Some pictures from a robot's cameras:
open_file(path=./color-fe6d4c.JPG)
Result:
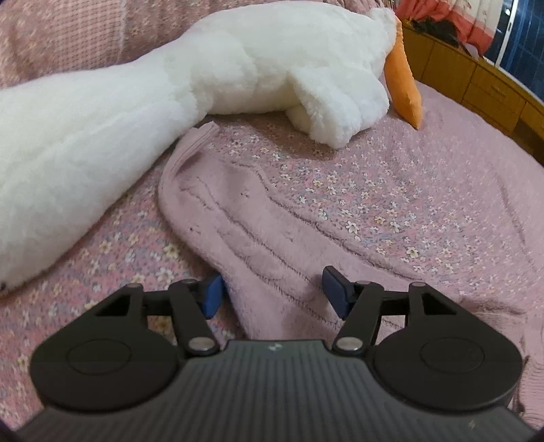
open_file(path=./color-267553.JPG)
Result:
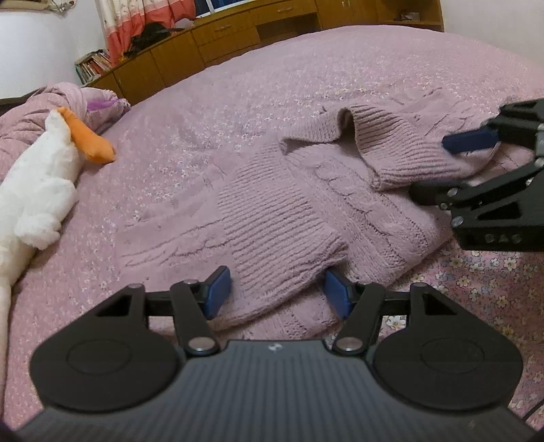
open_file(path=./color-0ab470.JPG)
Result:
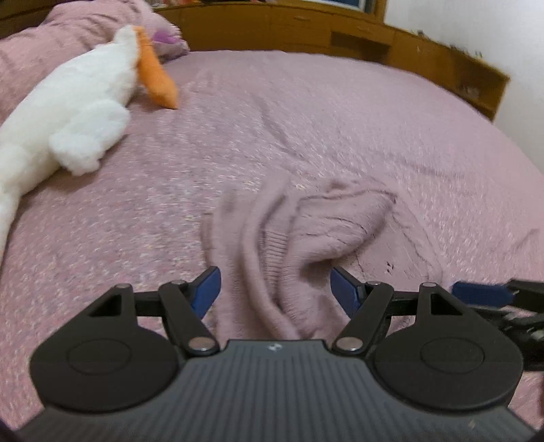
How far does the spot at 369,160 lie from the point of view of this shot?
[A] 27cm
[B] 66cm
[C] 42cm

C

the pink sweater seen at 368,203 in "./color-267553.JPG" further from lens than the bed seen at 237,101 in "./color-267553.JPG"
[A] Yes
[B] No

B

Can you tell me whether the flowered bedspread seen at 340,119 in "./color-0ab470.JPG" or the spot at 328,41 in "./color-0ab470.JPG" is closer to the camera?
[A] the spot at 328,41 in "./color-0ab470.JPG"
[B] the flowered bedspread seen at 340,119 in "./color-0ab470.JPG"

B

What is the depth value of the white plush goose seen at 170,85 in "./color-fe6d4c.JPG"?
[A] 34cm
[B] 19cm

B

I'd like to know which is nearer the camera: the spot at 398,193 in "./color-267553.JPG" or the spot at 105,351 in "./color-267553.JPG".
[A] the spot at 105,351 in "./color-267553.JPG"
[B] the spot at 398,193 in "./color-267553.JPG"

A

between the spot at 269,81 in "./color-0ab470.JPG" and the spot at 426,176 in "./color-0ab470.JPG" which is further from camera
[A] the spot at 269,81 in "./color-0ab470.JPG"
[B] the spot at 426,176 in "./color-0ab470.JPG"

A

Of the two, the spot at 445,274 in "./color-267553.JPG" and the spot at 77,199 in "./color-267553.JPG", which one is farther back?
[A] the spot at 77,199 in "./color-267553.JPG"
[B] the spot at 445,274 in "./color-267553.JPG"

A

